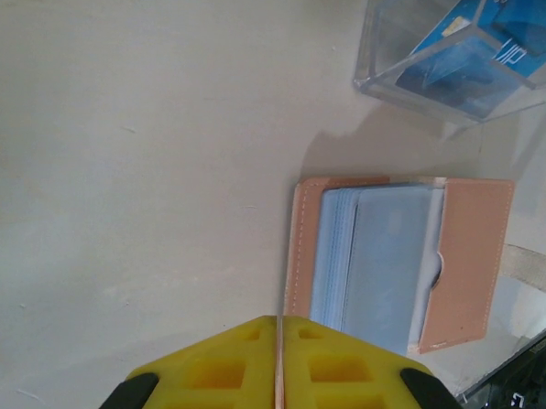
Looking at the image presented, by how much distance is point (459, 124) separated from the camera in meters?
0.205

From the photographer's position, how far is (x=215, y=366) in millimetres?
72

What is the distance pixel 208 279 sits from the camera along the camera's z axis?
12.9 centimetres

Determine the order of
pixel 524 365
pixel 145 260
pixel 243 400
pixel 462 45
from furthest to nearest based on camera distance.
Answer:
pixel 524 365
pixel 462 45
pixel 145 260
pixel 243 400

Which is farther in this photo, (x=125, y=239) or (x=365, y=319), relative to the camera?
(x=365, y=319)

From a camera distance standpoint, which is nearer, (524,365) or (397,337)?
(397,337)

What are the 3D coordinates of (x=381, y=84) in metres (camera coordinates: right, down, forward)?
(0.049, -0.054, 0.161)

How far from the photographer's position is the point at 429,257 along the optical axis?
0.196 meters

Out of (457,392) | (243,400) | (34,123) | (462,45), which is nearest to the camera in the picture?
(243,400)

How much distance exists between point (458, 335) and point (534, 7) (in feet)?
0.586

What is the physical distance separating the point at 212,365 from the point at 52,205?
0.202 feet

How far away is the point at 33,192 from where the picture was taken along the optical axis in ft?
0.304

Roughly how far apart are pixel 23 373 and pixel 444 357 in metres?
0.258

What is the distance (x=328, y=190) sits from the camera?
14.6 cm

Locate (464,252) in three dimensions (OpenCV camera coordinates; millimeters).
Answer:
(111, 28, 208)

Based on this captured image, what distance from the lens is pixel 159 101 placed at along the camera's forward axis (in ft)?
0.349

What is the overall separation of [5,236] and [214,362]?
0.211ft

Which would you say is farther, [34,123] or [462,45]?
[462,45]

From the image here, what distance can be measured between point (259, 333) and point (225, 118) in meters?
0.071

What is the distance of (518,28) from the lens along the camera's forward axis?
14.6cm

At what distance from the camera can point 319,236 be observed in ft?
0.484

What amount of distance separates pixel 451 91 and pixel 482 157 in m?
0.073

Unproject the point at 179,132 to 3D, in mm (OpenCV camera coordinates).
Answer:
(-29, -23, 112)
